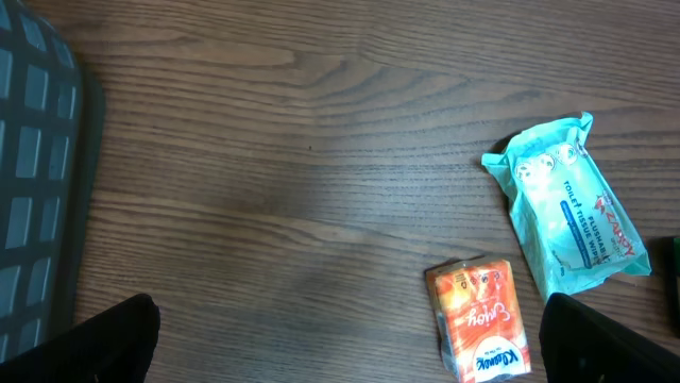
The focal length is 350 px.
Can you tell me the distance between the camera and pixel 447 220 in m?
0.253

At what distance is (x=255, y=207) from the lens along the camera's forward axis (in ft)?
0.826

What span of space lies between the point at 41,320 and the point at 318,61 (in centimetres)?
24.3

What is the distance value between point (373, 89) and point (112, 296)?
0.244m

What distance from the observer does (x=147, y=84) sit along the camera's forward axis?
0.253 meters

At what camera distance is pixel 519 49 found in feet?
0.843

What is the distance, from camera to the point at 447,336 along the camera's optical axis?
0.222 m

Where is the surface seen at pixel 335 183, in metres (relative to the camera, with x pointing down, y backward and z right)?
(-0.007, -0.253, -0.005)

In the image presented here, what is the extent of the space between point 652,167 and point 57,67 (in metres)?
0.401

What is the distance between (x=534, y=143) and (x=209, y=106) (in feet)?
0.772

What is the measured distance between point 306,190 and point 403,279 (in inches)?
3.76

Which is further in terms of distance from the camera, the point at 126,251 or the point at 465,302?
the point at 126,251

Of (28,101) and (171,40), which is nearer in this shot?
(28,101)

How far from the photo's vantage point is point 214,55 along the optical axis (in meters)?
0.254

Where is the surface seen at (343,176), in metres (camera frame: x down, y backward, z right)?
(-0.012, -0.253, 0.001)

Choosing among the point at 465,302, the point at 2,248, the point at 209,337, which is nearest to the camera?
the point at 2,248

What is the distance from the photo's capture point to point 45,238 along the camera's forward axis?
0.649ft

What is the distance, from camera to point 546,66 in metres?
0.257

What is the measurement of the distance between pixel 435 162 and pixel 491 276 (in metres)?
0.087

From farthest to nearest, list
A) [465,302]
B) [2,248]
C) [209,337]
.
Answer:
[209,337], [465,302], [2,248]

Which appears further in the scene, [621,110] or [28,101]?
[621,110]

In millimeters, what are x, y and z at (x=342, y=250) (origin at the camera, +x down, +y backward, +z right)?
(42, -252, 1)

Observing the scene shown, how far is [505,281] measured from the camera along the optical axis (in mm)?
223
